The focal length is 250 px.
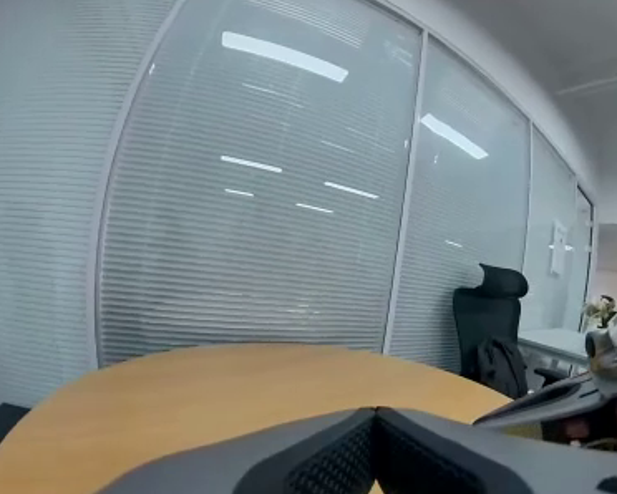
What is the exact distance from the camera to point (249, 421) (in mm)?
362

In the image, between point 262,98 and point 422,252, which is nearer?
point 262,98

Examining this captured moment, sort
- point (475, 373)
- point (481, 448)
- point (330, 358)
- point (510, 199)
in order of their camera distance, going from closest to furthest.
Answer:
point (481, 448), point (330, 358), point (475, 373), point (510, 199)

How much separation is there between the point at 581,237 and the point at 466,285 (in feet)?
7.042

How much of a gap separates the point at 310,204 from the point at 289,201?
7.7cm

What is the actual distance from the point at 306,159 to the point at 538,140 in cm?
187.8

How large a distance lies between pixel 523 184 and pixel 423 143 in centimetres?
93.4

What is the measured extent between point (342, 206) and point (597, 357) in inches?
34.76

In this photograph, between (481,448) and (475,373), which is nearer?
(481,448)

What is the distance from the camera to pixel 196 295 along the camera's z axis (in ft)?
2.613

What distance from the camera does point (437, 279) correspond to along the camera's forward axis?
3.451 ft

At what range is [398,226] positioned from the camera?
3.273 ft

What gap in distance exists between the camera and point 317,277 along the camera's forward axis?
90.5cm

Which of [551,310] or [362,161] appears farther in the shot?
[551,310]

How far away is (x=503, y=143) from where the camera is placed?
4.042 feet

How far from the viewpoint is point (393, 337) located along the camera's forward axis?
0.977 meters

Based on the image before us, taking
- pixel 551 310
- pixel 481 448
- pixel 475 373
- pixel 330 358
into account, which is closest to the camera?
pixel 481 448

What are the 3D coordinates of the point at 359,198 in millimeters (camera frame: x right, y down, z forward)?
(189, -192, 956)

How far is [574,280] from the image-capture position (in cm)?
162.8

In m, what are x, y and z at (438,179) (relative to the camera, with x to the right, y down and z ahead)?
(0.592, -0.336, 1.065)

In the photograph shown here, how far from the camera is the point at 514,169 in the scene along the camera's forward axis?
1.263 m

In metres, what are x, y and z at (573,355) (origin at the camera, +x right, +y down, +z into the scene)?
(1.295, 0.509, 0.721)

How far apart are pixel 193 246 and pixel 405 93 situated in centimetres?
107.6
